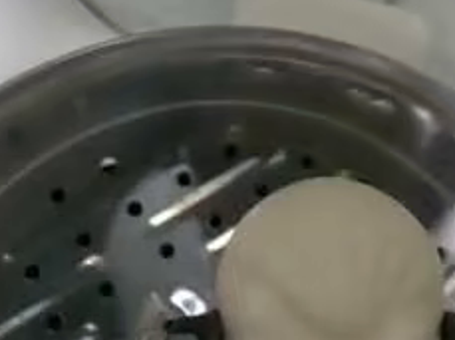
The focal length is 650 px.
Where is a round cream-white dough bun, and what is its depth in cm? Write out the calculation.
Position in the image: (330, 303)
Edges: (217, 281), (440, 281)
Apparent span = 440 - 217 = 223 px
Actual span ~ 7.9 cm
Distance from the camera = focal length * actual span / apparent span = 650 * 7.9 / 223 = 23.0 cm
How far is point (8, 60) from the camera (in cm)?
43.7
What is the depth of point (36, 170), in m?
0.277
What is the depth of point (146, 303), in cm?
27.8
